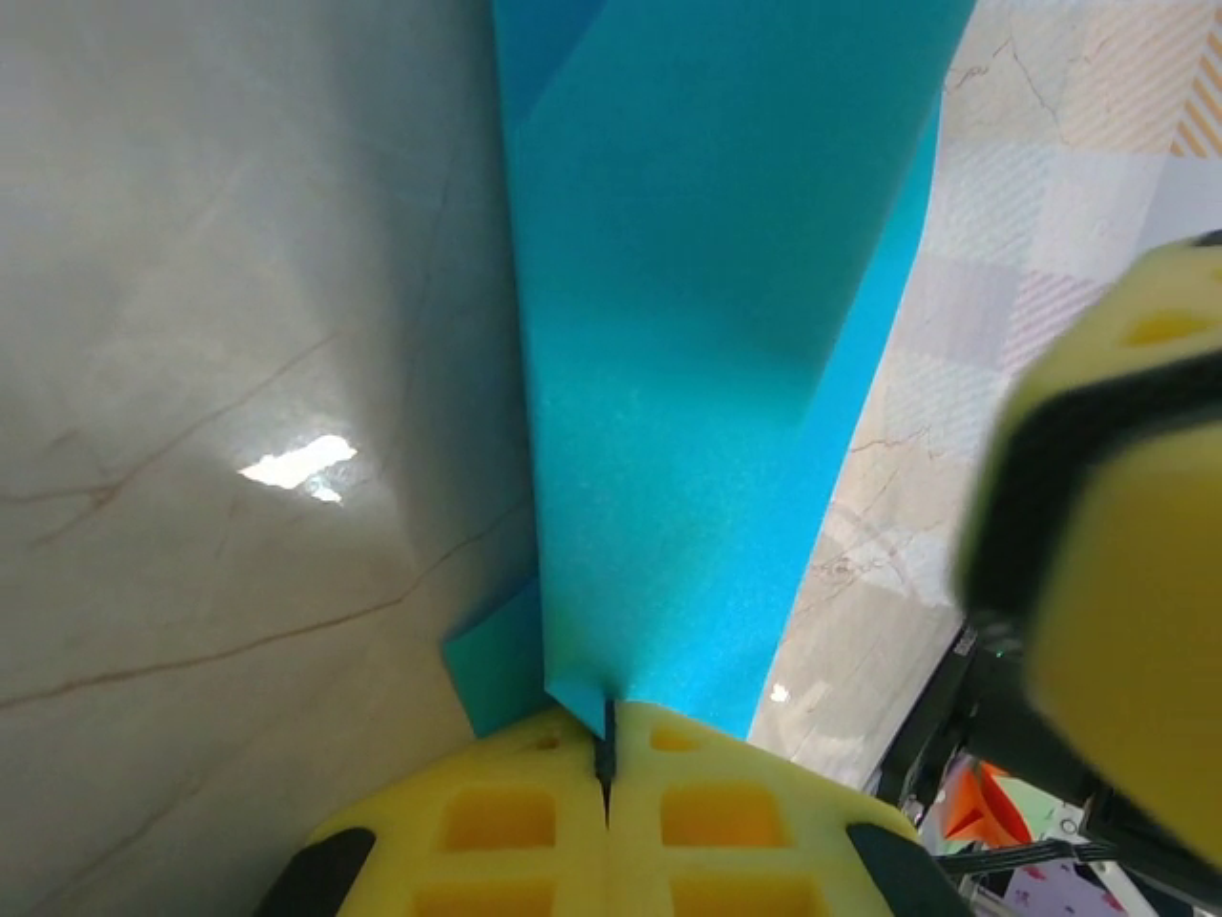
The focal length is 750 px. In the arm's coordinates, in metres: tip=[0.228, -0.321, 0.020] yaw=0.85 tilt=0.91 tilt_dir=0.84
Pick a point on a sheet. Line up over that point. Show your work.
Sheet: pixel (707, 342)
Going straight down, the gripper lands at: (579, 728)
Offset right in the image ≈ 0.016 m
Offset up in the image ≈ 0.049 m
Image right, in the arm's axes = (cos(yaw), sin(yaw)) = (cos(0.85), sin(0.85)) = (0.660, 0.751)
Image up, in the arm's axes = (-sin(yaw), cos(yaw)) = (-0.751, 0.660)
Move = offset right * image right + offset up * image up = 0.016 * (0.660, 0.751) + 0.049 * (-0.751, 0.660) = (-0.026, 0.044) m
Goal = tip + move = (0.228, -0.321) + (-0.026, 0.044) = (0.202, -0.277) m
Distance to move = sqrt((-0.026)^2 + 0.044^2) = 0.051 m
Lined up already (within 0.02 m)? 0.051 >= 0.02, so no
